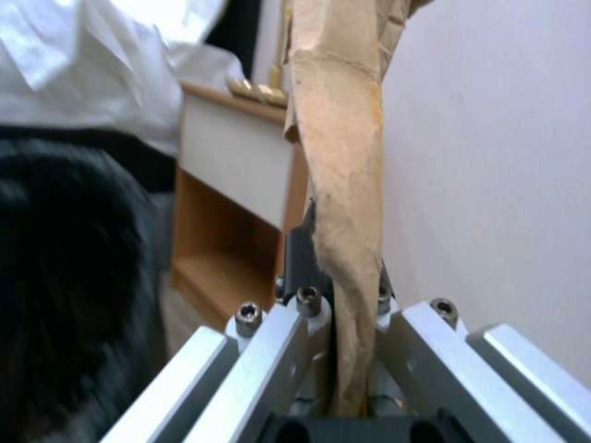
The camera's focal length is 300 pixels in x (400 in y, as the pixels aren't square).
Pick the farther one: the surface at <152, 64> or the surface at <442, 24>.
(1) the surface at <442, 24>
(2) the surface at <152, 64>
2
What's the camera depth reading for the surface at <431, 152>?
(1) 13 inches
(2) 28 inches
2
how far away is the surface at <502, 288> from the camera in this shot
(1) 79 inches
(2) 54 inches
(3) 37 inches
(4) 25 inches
4
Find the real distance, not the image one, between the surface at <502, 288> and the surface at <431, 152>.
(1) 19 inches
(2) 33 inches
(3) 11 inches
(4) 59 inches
3
